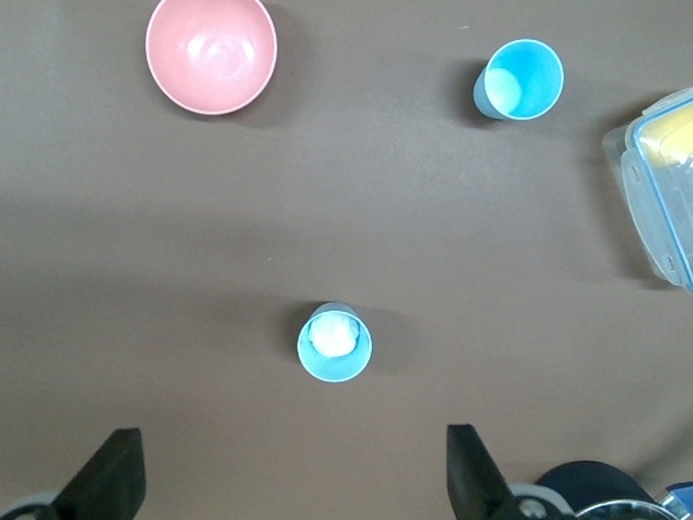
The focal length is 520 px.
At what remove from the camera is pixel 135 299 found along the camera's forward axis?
0.60 metres

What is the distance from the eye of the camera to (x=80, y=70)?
1.822ft

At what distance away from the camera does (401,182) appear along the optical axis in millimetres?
582

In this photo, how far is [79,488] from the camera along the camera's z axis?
116 mm

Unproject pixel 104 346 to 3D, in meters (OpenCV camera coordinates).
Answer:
(-0.290, 0.103, 0.609)

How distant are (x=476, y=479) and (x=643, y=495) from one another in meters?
0.60

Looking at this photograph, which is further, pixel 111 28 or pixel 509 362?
pixel 509 362

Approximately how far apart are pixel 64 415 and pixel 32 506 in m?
0.60

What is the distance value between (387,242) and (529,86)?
0.23 metres

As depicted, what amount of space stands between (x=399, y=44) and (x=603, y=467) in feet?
1.80

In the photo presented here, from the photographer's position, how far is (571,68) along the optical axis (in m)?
0.56

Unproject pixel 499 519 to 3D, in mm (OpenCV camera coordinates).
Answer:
(30, 52, 105)

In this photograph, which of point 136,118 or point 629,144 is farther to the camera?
point 136,118

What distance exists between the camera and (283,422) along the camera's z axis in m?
0.63

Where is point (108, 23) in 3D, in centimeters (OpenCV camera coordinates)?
(-26.1, -26.0, 54.7)

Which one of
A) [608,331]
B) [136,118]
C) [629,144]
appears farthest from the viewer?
[608,331]

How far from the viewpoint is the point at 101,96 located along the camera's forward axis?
0.56 metres

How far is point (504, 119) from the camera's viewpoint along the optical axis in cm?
53.4

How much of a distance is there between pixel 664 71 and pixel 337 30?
360mm

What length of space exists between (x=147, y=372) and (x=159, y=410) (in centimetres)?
4.9

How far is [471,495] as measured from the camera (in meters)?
0.12

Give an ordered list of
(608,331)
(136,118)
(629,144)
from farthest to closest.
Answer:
1. (608,331)
2. (136,118)
3. (629,144)

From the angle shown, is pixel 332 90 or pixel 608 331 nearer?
pixel 332 90
